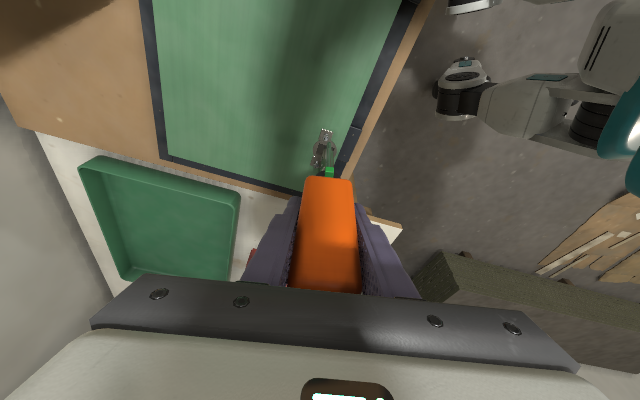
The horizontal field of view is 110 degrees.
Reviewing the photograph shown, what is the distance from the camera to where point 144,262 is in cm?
62.1

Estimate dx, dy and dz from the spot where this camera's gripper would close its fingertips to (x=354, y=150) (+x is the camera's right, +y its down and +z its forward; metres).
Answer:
(0.052, -0.092, 0.168)

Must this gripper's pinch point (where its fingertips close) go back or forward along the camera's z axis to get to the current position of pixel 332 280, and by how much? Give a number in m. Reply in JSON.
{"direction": "back", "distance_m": 0.086}

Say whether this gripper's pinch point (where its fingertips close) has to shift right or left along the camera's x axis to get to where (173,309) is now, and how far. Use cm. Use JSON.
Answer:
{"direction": "left", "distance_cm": 4.5}

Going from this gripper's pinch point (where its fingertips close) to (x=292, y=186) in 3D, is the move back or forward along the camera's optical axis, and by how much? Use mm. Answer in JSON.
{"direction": "forward", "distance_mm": 191}

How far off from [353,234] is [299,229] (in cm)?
3.6

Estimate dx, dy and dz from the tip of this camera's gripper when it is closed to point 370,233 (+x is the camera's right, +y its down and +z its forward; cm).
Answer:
(2.8, 1.1, -6.2)

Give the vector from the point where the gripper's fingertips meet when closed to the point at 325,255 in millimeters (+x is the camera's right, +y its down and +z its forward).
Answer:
(-1, 22, -74)

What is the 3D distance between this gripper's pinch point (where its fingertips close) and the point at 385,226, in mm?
334

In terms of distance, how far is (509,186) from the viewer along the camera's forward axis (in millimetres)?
1363

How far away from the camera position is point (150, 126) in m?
0.365

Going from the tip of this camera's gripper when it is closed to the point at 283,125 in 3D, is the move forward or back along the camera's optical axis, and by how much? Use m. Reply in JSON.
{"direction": "forward", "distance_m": 0.124}

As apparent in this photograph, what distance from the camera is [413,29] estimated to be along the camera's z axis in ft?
0.903

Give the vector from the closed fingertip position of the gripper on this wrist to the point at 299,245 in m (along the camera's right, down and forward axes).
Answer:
(-0.017, 0.017, -0.070)

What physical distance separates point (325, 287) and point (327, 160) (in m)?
0.164

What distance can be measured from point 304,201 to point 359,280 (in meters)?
0.072

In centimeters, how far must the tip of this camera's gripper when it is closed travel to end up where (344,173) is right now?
20.8

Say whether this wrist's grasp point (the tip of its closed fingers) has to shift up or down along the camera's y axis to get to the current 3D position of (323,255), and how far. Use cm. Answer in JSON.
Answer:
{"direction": "down", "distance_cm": 2.2}

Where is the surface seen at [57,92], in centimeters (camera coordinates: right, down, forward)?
(-38.9, -15.9, 33.8)

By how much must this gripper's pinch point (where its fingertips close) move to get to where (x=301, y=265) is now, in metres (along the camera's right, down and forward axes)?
(-0.015, 0.026, -0.081)
